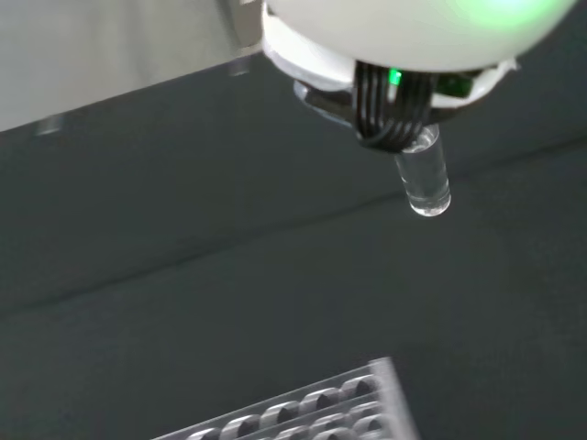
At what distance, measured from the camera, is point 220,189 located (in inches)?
22.98

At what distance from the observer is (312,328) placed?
0.45 m

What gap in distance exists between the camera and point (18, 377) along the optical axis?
47.1 centimetres

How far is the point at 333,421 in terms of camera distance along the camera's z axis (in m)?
0.38

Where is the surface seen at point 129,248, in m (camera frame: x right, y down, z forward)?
(-0.163, 0.027, 0.550)

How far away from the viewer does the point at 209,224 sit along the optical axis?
55.1 cm

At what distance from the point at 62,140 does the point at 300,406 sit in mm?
485

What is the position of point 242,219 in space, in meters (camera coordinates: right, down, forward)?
(-0.052, -0.001, 0.547)

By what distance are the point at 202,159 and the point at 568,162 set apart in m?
0.37

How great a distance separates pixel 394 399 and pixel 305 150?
0.966 ft

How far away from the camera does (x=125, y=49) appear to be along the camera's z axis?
35.23 inches

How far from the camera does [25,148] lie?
71.2cm

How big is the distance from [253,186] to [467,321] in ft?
0.84

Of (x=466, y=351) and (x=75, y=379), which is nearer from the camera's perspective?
(x=466, y=351)

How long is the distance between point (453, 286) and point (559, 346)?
8.6 cm

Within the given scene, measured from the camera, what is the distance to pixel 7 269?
56.5 centimetres

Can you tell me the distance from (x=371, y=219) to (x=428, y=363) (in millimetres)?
151

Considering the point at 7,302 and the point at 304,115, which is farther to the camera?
the point at 304,115

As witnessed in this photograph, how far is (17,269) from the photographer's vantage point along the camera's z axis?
0.56 metres

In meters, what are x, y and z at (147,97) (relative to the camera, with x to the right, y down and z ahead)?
(-0.194, -0.161, 0.735)

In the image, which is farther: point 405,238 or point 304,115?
point 304,115

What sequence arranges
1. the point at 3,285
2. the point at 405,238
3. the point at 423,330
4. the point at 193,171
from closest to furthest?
1. the point at 423,330
2. the point at 405,238
3. the point at 3,285
4. the point at 193,171

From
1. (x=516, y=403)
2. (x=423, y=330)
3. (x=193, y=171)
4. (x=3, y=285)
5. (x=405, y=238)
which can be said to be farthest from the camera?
(x=193, y=171)
